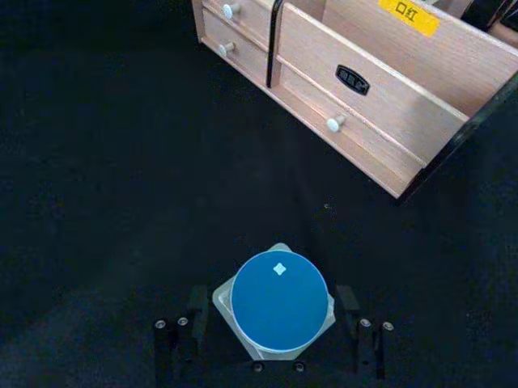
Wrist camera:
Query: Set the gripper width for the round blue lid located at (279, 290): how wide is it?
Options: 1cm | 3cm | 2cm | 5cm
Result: 5cm
